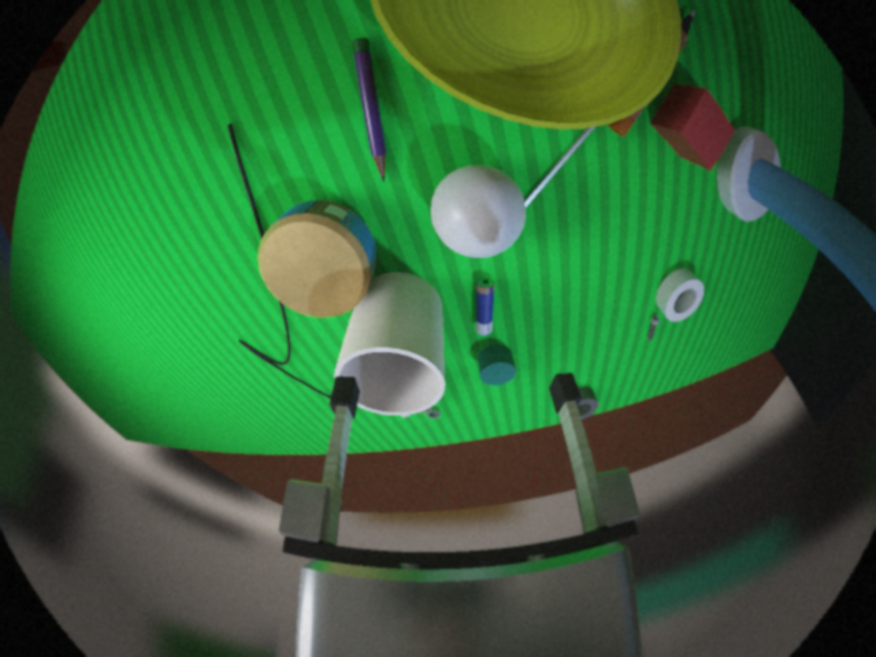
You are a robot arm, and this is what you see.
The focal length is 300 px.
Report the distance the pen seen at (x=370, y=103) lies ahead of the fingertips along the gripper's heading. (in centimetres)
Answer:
Around 11.5 centimetres forward.
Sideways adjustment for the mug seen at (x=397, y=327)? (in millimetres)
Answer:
That's 32 millimetres to the left.
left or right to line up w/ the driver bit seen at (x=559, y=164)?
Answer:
Right, no doubt.
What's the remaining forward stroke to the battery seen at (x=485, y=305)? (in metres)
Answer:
0.107 metres along the approach axis.
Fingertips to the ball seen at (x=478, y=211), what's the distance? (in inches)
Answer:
Around 3.4 inches, I'd say.
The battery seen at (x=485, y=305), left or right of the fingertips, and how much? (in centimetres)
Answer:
It comes to 3.1 centimetres to the right.
